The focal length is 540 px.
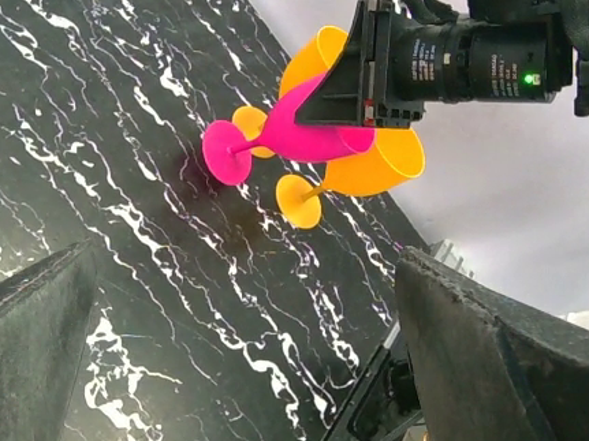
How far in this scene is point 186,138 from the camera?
0.603m

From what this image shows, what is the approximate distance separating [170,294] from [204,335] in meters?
0.053

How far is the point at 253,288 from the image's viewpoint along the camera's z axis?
0.591m

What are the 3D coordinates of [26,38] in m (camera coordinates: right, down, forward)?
(-0.271, -0.184, 0.510)

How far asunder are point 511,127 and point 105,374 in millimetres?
597

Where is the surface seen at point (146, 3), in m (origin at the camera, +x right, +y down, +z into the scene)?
(-0.184, -0.271, 0.639)

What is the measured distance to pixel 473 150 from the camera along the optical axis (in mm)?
785

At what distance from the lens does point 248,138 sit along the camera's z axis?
2.185ft

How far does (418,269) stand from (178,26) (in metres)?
0.614

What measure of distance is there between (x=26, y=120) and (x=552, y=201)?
676mm

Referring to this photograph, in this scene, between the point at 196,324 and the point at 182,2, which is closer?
the point at 196,324

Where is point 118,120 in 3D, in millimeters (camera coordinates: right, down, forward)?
(-187, -105, 549)

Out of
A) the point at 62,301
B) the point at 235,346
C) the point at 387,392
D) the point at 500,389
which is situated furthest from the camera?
the point at 387,392

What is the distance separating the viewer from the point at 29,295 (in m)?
0.102

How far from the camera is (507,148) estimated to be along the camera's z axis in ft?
2.487

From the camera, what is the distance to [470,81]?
1.221 ft

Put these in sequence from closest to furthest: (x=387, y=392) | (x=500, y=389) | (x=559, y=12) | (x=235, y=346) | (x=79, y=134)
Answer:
(x=500, y=389) < (x=559, y=12) < (x=79, y=134) < (x=235, y=346) < (x=387, y=392)

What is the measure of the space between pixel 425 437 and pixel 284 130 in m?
0.417

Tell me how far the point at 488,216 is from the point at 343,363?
1.126 feet

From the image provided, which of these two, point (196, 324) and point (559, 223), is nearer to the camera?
point (196, 324)

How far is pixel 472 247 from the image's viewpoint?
869 millimetres

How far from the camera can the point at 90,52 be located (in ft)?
1.824

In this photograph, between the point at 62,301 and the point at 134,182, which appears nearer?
the point at 62,301
